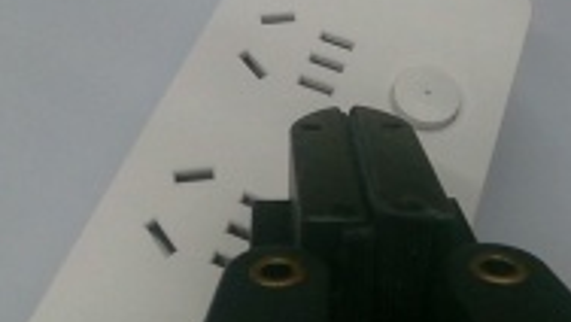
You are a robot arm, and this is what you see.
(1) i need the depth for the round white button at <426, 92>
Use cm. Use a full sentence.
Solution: The distance from the camera to the round white button at <426, 92> is 13.4 centimetres.
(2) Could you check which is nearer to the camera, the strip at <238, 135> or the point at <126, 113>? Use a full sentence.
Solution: Between the point at <126, 113> and the strip at <238, 135>, the nearer to the camera turns out to be the strip at <238, 135>.
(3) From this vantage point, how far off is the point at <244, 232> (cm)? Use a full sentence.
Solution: Along the camera's viewing axis, the point at <244, 232> is 12.2 centimetres out.
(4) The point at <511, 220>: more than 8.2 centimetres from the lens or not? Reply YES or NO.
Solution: YES
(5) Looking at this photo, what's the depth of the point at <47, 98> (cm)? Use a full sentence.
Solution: Looking through the camera, the point at <47, 98> is about 16.4 centimetres away.
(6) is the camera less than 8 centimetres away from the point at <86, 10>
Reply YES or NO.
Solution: NO
